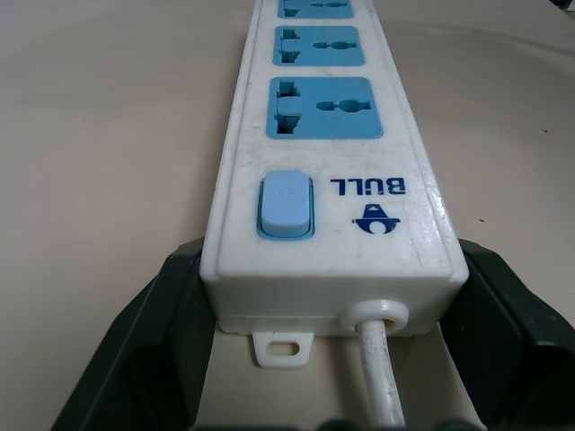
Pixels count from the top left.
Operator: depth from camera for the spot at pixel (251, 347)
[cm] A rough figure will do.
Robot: 9
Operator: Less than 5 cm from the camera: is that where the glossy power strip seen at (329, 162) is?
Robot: no
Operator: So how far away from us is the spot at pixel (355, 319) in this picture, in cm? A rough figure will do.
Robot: 8
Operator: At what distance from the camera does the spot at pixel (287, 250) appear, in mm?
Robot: 76
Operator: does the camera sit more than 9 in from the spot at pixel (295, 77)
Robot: no
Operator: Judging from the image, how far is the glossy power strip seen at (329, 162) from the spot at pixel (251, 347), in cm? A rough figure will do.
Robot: 5
